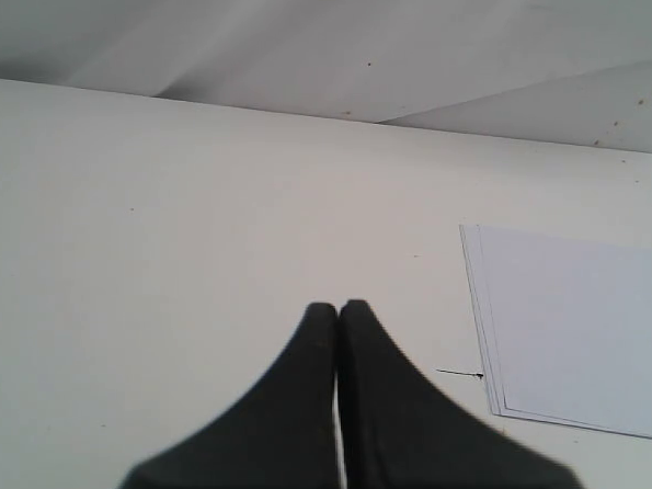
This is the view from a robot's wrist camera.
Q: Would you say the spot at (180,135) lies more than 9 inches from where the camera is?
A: yes
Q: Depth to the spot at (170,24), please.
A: 15.1 inches
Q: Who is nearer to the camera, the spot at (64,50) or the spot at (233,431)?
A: the spot at (233,431)
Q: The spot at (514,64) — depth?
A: 16.9 inches
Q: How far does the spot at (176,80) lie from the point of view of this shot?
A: 17.0 inches
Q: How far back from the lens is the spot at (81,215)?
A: 13.3 inches
